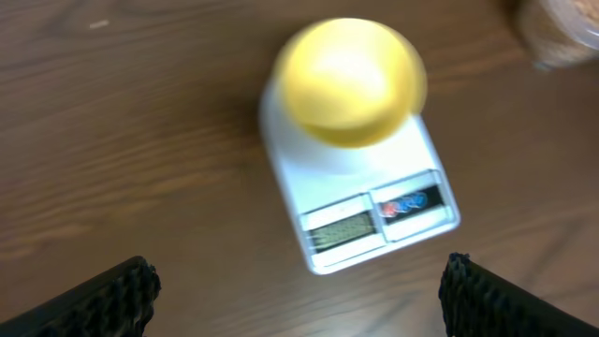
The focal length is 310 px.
The bowl near <348, 79> - right of the hand or not? Yes or no? Answer: yes
Along the approach axis only, how far from the fingertips to the bowl near <348, 79>? A rough figure will do. Answer: 227 mm
